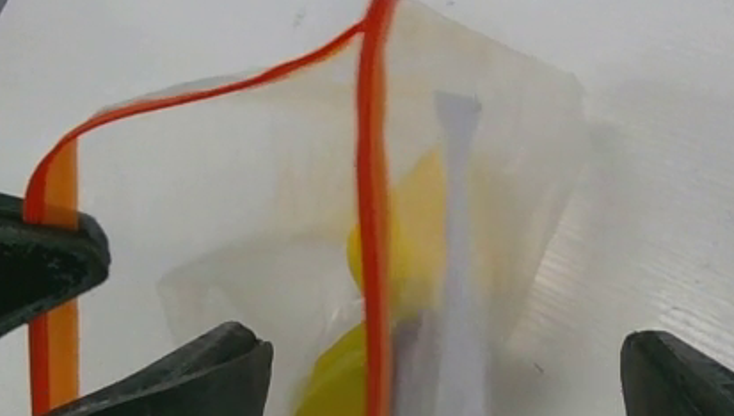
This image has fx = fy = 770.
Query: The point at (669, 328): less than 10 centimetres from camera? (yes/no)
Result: no
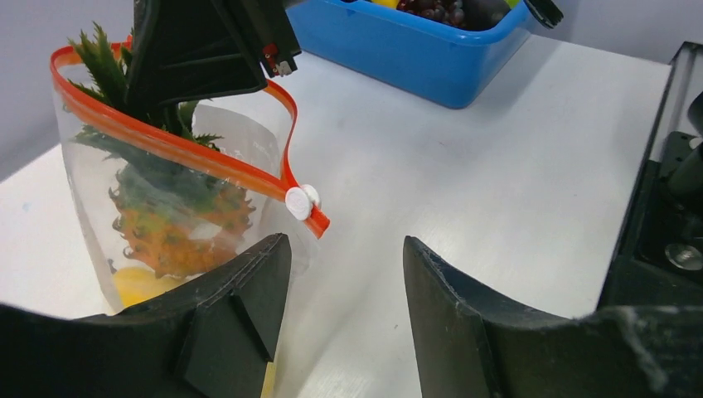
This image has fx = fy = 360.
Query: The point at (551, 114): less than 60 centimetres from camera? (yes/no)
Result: yes
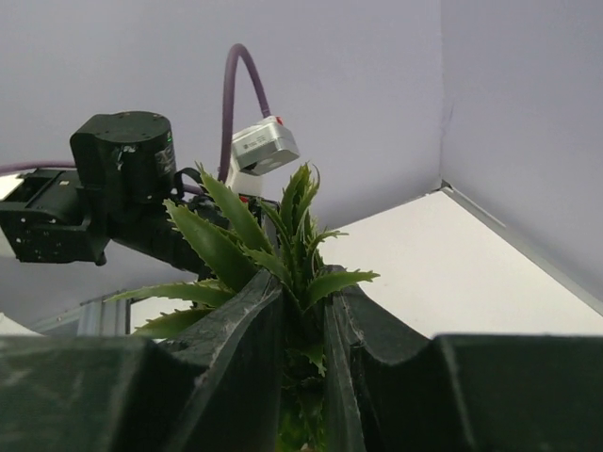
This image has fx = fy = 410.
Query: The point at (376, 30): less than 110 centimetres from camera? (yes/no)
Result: yes
